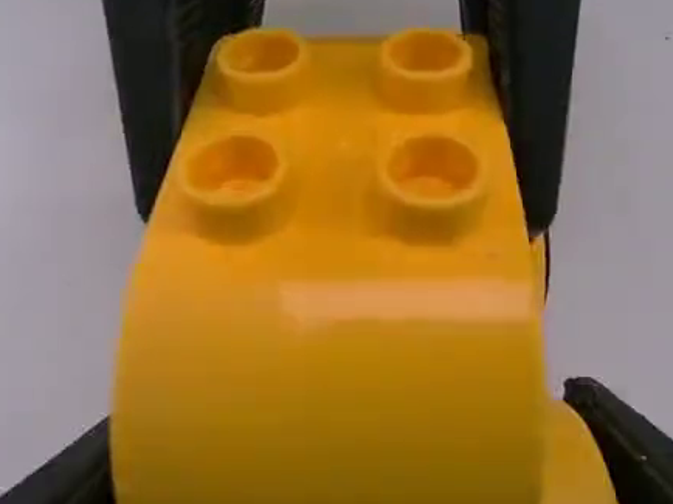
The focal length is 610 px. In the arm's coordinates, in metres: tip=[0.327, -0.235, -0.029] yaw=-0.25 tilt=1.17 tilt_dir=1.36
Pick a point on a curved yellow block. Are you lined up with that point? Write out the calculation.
Curved yellow block: at (402, 306)
Going straight down, the gripper lands at: (371, 414)
Gap right in the picture ≈ 0.007 m
Gap up in the picture ≈ -0.011 m (measured in the arm's xy plane; from this camera angle, the point appears above the landing spot)
Picture right, in the arm's axes = (cos(yaw), sin(yaw)) = (cos(-0.25), sin(-0.25)) = (0.969, -0.247)
Picture up, in the arm's axes = (-sin(yaw), cos(yaw)) = (0.247, 0.969)
Move = gap right * picture right + gap up * picture up = 0.007 * (0.969, -0.247) + (-0.011) * (0.247, 0.969) = (0.004, -0.012) m
New position = tip + move = (0.327, -0.235) + (0.004, -0.012) = (0.331, -0.247) m
Length of the move = sqrt(0.004^2 + (-0.012)^2) = 0.013 m
Lined up (within 0.02 m)? 0.013 < 0.02, so yes
